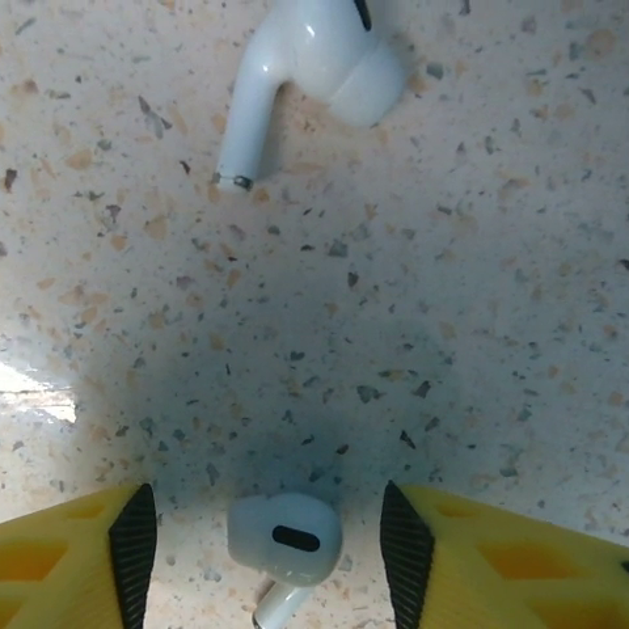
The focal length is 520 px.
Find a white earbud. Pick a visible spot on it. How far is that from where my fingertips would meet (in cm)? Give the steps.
Where the fingertips would meet: pixel (267, 510), depth ≈ 9.3 cm
White earbud: pixel (286, 536), depth ≈ 8.9 cm
Forward = object depth - fingertip depth = 8.9 - 9.3 = -0.4 cm
Right of the fingertips ≈ 0.3 cm
Down from the fingertips ≈ 0.3 cm
Straight-line distance = √(forward² + right² + down²) = √((-0.4)² + 0.3² + 0.3²) = 0.6 cm
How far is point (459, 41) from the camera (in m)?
0.080
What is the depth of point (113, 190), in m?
0.085
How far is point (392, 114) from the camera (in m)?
0.082
